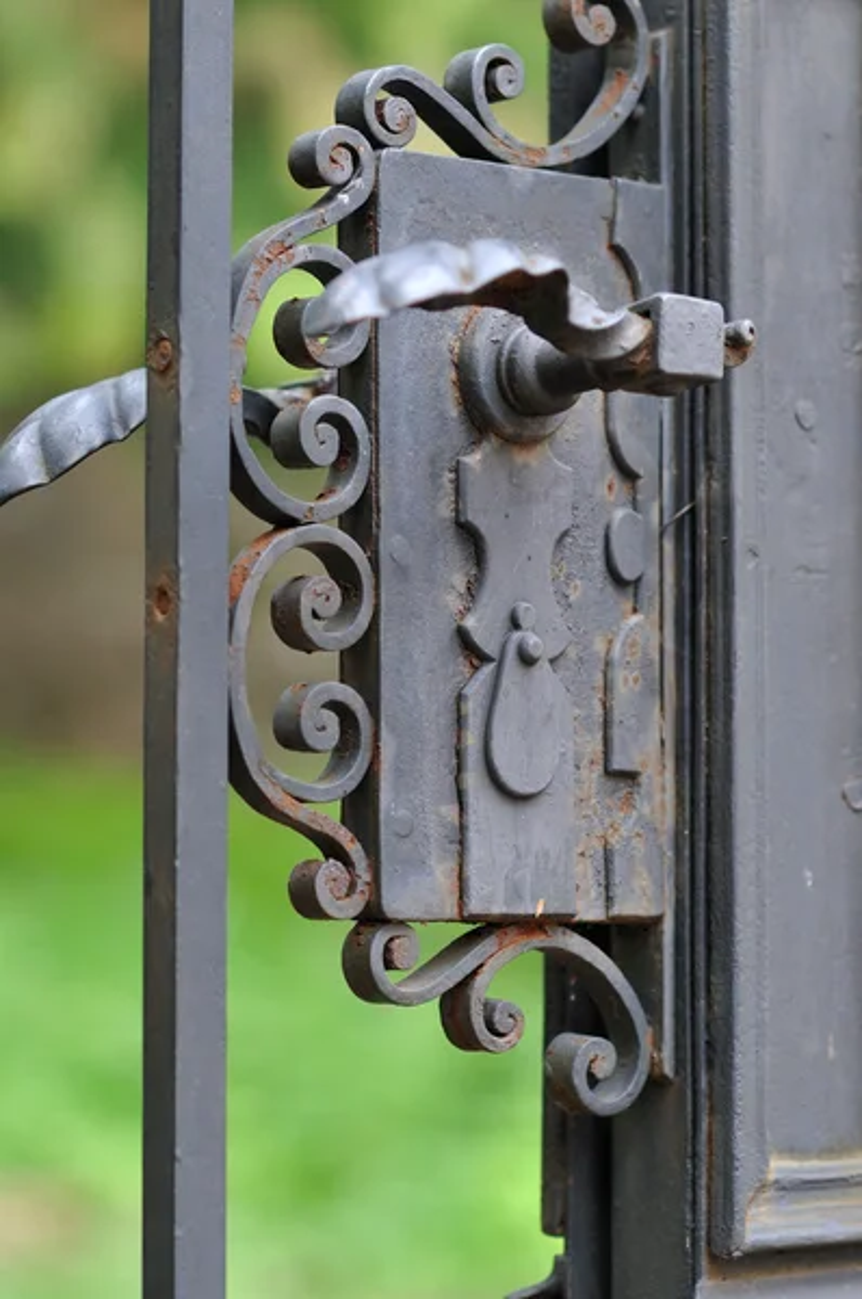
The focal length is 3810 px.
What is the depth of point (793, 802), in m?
1.134
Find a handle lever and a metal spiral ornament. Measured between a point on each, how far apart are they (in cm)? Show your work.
Handle lever: pixel (549, 321), depth: about 101.2 cm
Metal spiral ornament: pixel (503, 1020), depth: about 107.9 cm
Offset in the image plane: about 19.3 cm
Depth offset = 107.9 - 101.2 = 6.7 cm
Distance = sqrt(offset in the image plane^2 + depth offset^2) = sqrt(19.3^2 + 6.7^2) = 20.4 cm
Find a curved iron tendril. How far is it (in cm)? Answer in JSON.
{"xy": [308, 711], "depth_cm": 104.0}
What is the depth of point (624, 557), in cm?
112.0
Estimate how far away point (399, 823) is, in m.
1.060
